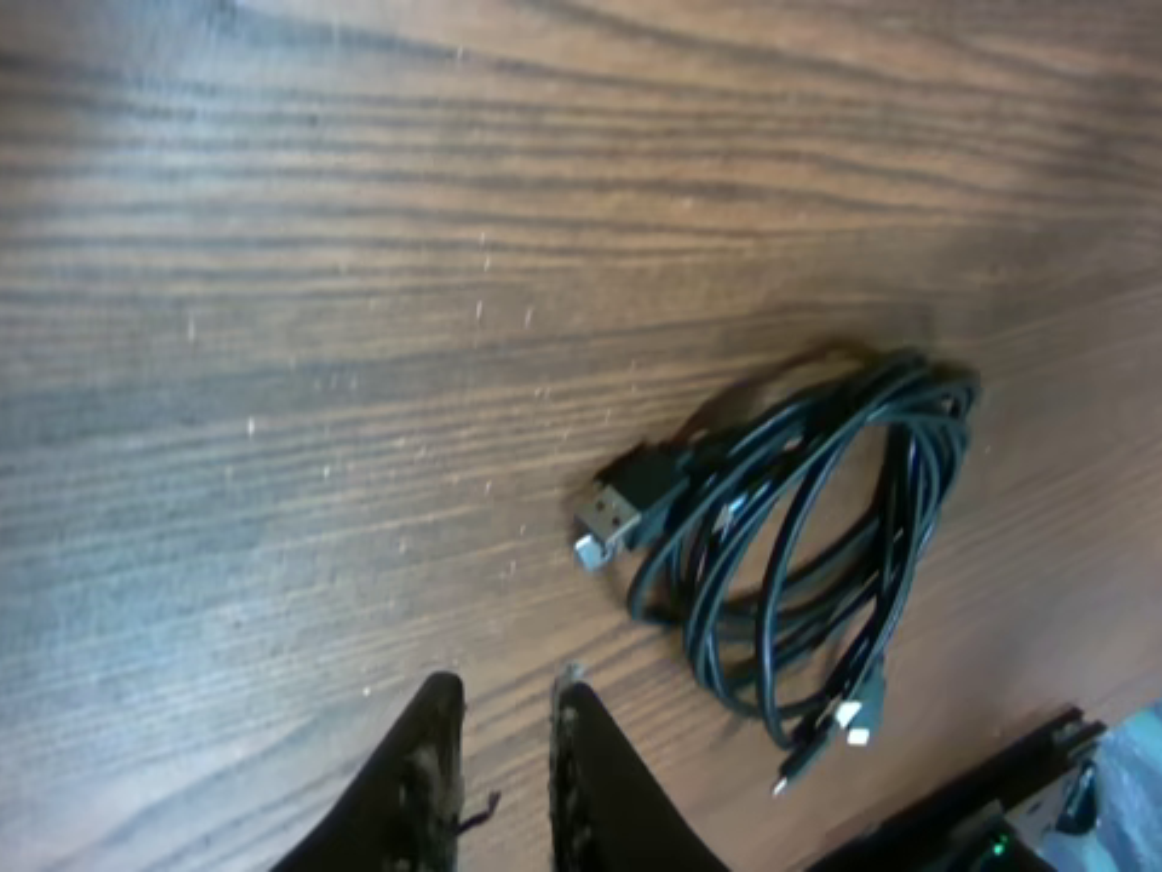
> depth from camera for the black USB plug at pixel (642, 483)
In camera coordinates, the black USB plug at pixel (642, 483) has a depth of 20.5 cm.
